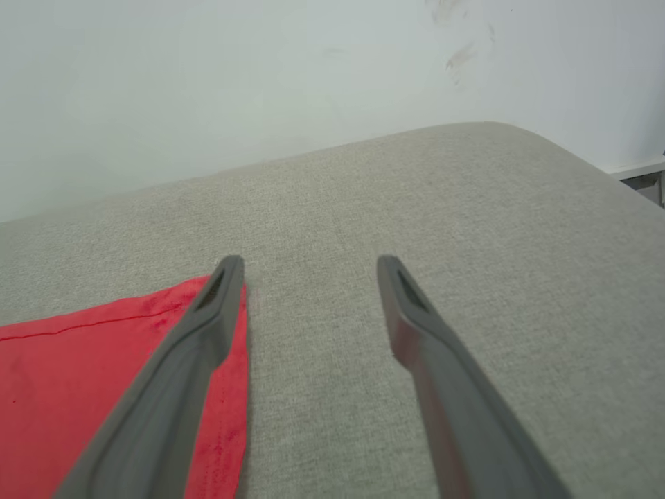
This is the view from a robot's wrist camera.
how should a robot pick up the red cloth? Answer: pinch it gently by an edge
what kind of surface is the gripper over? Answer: It's over a grey, fabric-like surface next to a pale wall.
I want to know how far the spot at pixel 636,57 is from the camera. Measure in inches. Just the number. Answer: 24
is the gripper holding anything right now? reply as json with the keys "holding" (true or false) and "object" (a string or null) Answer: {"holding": false, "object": null}
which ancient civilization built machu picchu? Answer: the inca
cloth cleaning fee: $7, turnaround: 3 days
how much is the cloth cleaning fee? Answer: The cloth cleaning fee is $7.
